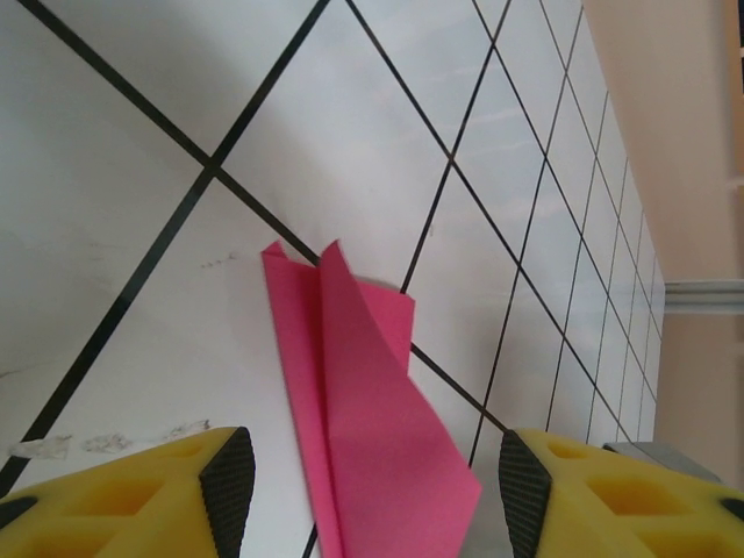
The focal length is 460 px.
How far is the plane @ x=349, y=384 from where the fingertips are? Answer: 68 millimeters
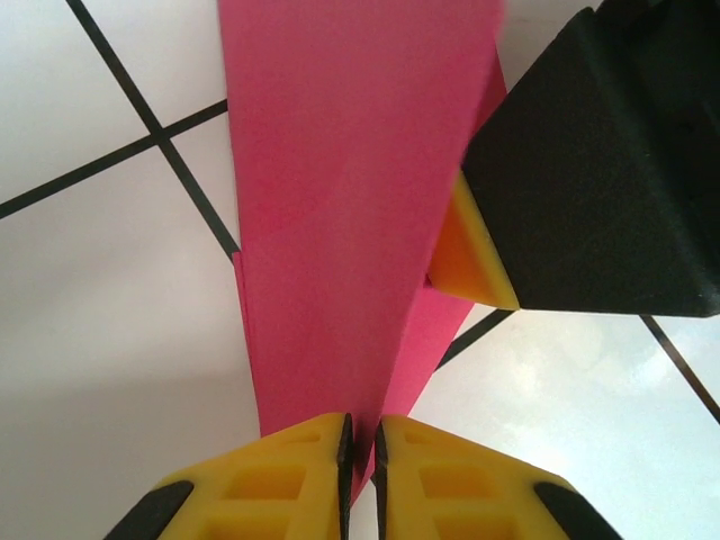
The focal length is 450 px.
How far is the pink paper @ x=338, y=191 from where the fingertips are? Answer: 70 millimeters
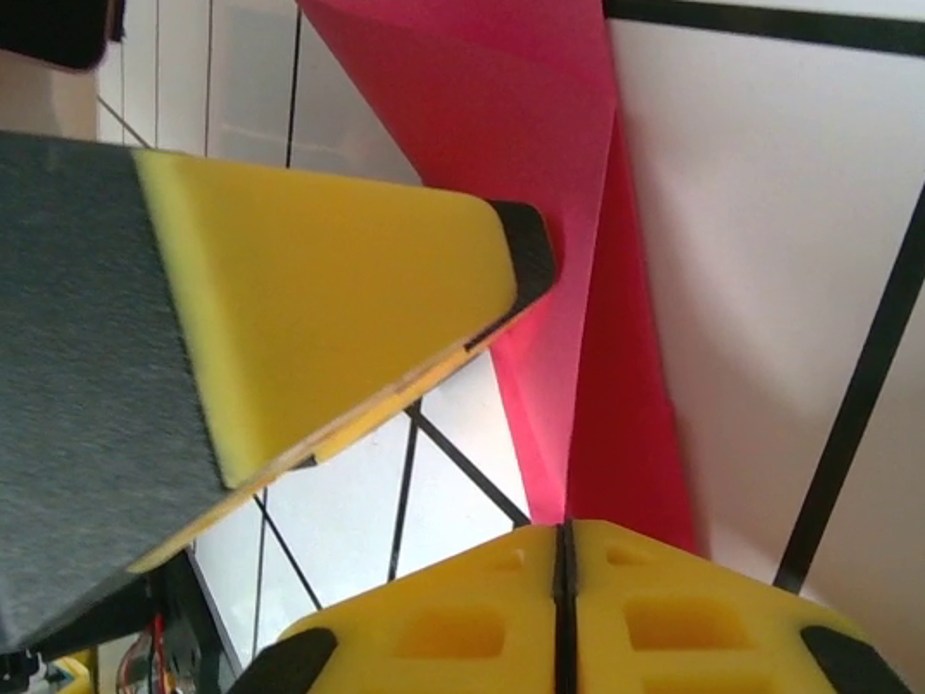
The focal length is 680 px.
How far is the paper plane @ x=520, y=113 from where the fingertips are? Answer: 78 millimeters
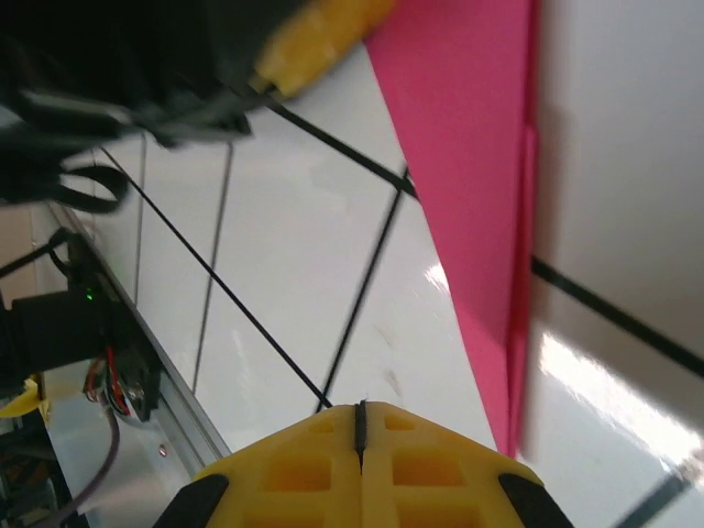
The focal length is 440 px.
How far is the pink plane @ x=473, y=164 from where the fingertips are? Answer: 75 millimeters
